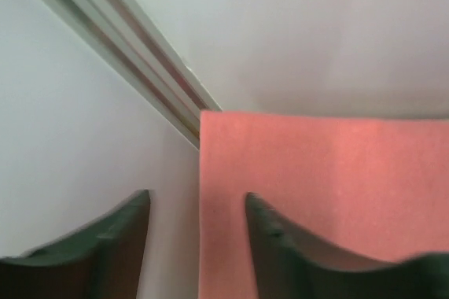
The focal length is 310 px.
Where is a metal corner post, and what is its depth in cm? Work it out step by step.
Position in the image: (130, 57)
Edges: (104, 60), (147, 15)
Span in pixels = sqrt((147 - 104)^2 + (60 - 15)^2) = 62 px
Real span ≈ 4.0 cm
Distance from the camera = focal length * real span / span in pixels = 310 * 4.0 / 62 = 20.0 cm
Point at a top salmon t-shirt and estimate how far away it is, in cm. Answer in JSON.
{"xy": [325, 184], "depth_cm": 16.9}
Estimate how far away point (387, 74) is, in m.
0.21
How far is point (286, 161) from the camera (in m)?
0.17
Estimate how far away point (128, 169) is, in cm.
22.4
